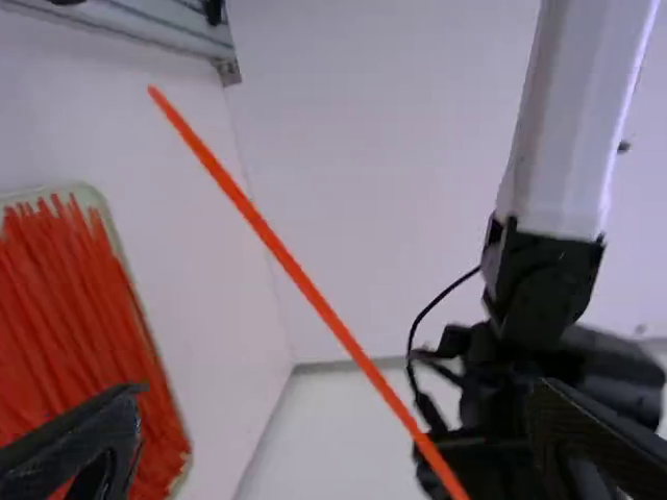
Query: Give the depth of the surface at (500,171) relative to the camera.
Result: 74.1 centimetres
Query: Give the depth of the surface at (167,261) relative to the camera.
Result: 53.8 centimetres
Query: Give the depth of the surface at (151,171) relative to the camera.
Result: 52.9 centimetres
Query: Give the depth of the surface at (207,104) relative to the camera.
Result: 69.9 centimetres
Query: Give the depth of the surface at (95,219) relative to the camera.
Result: 42.7 centimetres
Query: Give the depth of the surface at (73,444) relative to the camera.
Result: 7.2 centimetres
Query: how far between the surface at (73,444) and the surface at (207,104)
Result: 71.2 centimetres
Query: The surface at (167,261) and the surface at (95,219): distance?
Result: 12.4 centimetres
